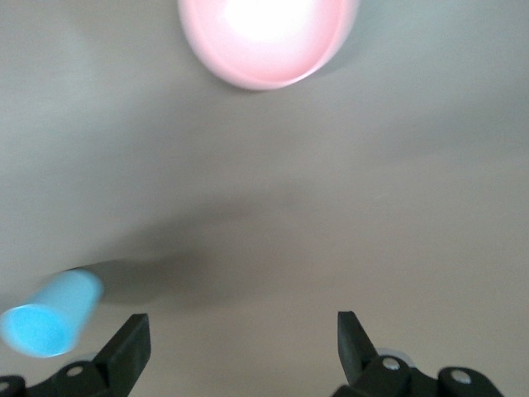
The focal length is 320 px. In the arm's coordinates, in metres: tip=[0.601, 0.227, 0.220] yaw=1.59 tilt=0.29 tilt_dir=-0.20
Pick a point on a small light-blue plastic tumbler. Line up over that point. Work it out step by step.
Small light-blue plastic tumbler: at (43, 327)
Going straight down, the gripper lands at: (266, 176)
Error right in the image ≈ -0.252 m
Error up in the image ≈ -0.150 m
Image right, in the arm's axes = (cos(yaw), sin(yaw)) = (cos(1.59), sin(1.59)) = (-0.019, 1.000)
Image up, in the arm's axes = (-sin(yaw), cos(yaw)) = (-1.000, -0.019)
Move = error right × image right + error up × image up = -0.252 × (-0.019, 1.000) + (-0.150) × (-1.000, -0.019) = (0.155, -0.249) m
Goal = tip + move = (0.601, 0.227) + (0.155, -0.249) = (0.756, -0.022) m
Distance to move = √(0.155² + (-0.249)²) = 0.293 m
Lined up already (within 0.02 m)? 0.293 ≥ 0.02, so no
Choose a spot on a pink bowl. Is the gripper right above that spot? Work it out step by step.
Pink bowl: at (261, 45)
Going straight down, the gripper lands at: (266, 176)
Error right in the image ≈ -0.002 m
Error up in the image ≈ 0.137 m
Image right, in the arm's axes = (cos(yaw), sin(yaw)) = (cos(1.59), sin(1.59)) = (-0.019, 1.000)
Image up, in the arm's axes = (-sin(yaw), cos(yaw)) = (-1.000, -0.019)
Move = error right × image right + error up × image up = -0.002 × (-0.019, 1.000) + 0.137 × (-1.000, -0.019) = (-0.137, -0.005) m
Goal = tip + move = (0.601, 0.227) + (-0.137, -0.005) = (0.464, 0.222) m
Distance to move = √((-0.137)² + (-0.005)²) = 0.137 m
Lined up (within 0.02 m)? 0.137 ≥ 0.02, so no
